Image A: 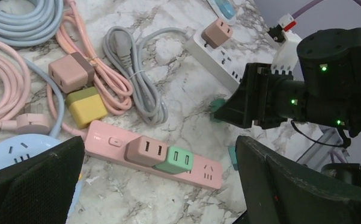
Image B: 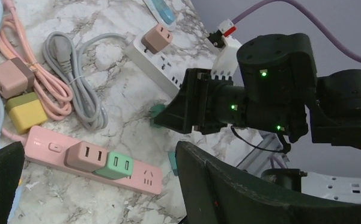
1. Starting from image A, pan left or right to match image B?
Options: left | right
right
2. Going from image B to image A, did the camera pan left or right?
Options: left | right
left
